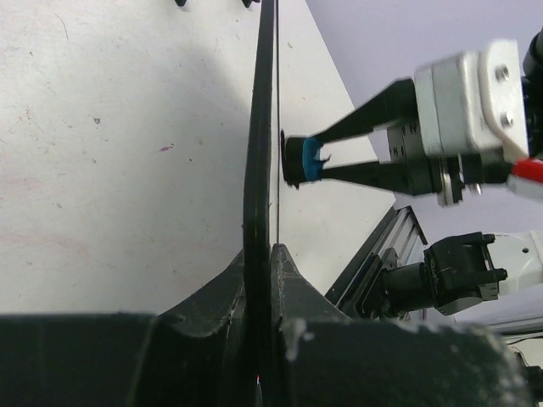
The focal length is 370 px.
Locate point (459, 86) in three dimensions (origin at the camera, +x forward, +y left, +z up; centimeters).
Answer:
(14.8, -7.7, 4.8)

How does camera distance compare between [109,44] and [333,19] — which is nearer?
[109,44]

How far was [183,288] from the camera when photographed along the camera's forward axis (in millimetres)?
257

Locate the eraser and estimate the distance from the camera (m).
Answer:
(310, 160), 0.271 m

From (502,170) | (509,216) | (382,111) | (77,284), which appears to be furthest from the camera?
(509,216)

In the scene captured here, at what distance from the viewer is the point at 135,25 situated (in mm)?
311

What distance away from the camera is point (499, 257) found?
41.7 cm

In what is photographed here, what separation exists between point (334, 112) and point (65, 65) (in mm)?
459

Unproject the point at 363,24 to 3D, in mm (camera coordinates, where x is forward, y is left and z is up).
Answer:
(701, -177, 344)

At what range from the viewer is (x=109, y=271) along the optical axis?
220 mm

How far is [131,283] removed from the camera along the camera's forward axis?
22.8 centimetres

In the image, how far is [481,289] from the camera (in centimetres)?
41.6

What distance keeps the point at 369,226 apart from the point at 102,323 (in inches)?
22.42

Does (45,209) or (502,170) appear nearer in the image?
(502,170)

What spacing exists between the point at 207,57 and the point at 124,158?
17.7cm

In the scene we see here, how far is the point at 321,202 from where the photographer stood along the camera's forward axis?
471 mm

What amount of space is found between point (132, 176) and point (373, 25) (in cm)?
61.5

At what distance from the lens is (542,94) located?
8.45 inches
